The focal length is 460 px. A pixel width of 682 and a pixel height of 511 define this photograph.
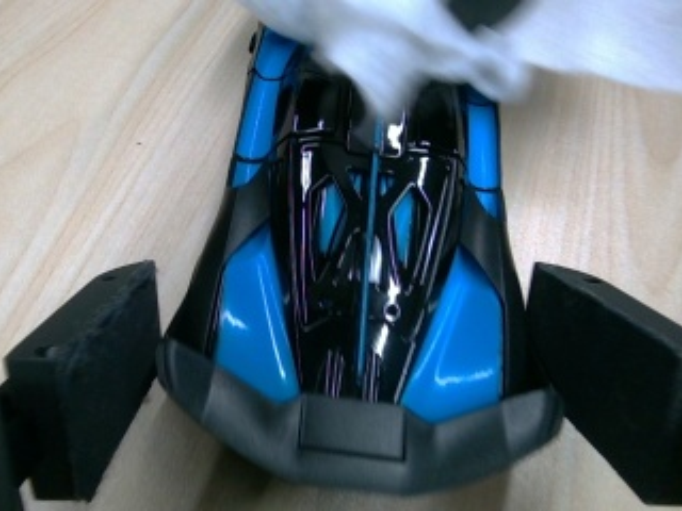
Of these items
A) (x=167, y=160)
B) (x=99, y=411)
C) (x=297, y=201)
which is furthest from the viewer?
(x=167, y=160)

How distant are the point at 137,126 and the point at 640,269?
0.146 m

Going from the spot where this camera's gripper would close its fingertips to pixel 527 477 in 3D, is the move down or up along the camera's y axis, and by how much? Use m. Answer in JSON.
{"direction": "down", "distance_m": 0.041}

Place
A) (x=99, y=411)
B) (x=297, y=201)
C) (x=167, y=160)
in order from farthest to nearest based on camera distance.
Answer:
1. (x=167, y=160)
2. (x=297, y=201)
3. (x=99, y=411)

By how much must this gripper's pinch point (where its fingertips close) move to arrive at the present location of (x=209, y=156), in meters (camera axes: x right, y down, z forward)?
(-0.038, -0.036, 0.018)

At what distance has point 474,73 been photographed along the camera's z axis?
0.349 ft

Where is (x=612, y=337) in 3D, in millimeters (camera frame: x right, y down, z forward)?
(41, 12, 74)

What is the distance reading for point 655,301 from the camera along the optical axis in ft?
0.413

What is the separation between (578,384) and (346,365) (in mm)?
39

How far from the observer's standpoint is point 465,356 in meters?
0.077

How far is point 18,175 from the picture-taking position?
12.3 centimetres

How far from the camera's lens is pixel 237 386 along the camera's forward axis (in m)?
0.069

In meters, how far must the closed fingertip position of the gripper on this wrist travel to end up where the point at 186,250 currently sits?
0.042

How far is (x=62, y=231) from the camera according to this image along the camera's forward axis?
0.118 m

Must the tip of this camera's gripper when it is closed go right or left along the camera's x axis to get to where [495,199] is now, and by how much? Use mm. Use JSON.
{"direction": "right", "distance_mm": 31}

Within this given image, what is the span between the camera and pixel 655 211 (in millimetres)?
138

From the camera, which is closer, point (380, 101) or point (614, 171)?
point (380, 101)

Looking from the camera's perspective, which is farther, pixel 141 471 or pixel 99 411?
pixel 141 471

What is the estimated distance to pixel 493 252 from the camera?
0.281 ft

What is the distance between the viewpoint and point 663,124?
0.152m

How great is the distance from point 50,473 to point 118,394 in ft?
0.048

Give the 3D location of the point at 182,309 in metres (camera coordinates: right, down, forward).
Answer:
(-0.028, 0.010, 0.080)

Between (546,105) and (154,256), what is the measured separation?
0.127 meters

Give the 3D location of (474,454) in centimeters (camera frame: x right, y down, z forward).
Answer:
(1.9, 2.9, 6.8)

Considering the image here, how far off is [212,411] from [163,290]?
0.055 meters

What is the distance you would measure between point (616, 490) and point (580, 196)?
0.248ft

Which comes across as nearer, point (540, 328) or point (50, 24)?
point (540, 328)
